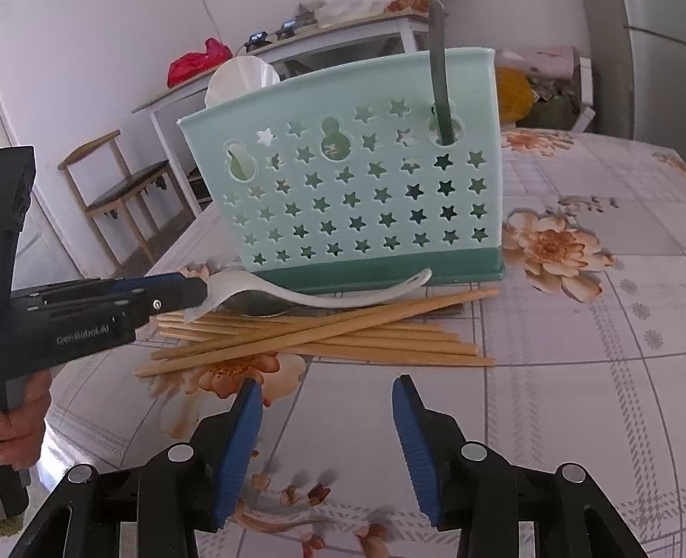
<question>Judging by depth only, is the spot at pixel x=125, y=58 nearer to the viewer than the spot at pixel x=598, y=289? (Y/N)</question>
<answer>N.</answer>
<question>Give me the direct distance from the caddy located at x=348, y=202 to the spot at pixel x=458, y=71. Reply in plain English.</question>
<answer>About 0.105 meters.</answer>
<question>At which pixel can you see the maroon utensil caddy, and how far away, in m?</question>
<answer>There isn't a maroon utensil caddy in this view.</answer>
